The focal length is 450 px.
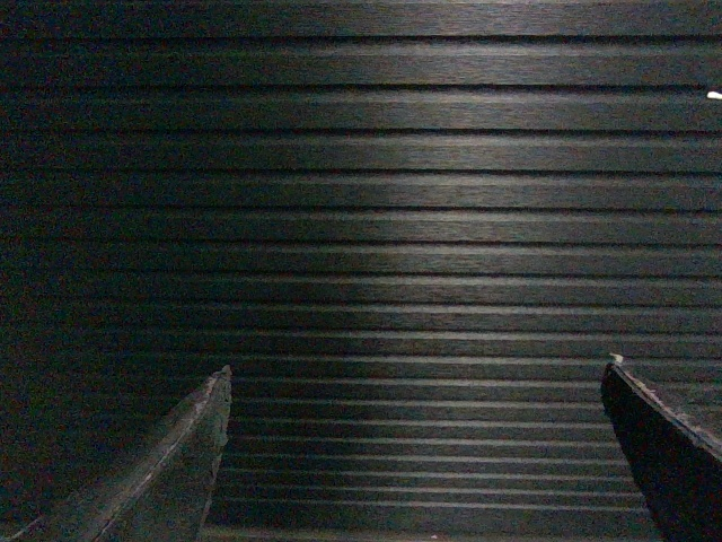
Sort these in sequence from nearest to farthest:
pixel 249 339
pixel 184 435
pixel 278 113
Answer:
pixel 184 435, pixel 278 113, pixel 249 339

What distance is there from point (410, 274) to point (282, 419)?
171 mm

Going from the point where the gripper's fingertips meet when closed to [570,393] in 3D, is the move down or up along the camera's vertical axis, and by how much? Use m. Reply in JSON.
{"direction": "down", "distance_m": 0.065}

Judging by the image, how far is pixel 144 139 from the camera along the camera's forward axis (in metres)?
0.259

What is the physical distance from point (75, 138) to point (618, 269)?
34.3 centimetres

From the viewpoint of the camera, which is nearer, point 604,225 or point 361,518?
point 604,225

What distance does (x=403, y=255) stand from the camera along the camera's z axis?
29.5 centimetres

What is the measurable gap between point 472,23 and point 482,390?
25.3 cm

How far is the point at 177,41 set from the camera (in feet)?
0.769

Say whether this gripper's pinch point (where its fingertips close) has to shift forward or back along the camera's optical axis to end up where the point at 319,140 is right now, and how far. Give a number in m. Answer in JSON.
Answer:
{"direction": "forward", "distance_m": 0.155}

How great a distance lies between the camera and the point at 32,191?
0.278m

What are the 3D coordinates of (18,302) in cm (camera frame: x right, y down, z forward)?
(-25.2, 1.6, 32.5)

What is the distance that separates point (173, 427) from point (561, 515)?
1.493 feet

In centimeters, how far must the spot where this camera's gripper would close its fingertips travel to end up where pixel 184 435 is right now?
4.7

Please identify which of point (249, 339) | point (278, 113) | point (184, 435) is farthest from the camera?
point (249, 339)

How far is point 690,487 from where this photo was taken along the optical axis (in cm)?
7.4

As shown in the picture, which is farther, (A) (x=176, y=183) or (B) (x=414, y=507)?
(B) (x=414, y=507)

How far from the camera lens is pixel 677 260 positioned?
29.1cm

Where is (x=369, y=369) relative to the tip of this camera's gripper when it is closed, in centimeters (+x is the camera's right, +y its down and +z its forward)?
(-0.9, 4.6, 24.4)

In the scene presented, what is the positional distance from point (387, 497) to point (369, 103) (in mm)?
350

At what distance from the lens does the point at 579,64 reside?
0.235 meters

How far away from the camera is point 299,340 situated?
0.334 meters

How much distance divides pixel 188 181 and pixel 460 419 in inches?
10.68

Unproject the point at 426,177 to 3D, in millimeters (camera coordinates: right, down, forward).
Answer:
(34, -61, 269)

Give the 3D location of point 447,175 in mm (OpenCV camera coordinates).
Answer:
(46, -62, 268)

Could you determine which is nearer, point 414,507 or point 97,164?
point 97,164

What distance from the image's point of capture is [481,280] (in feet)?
0.995
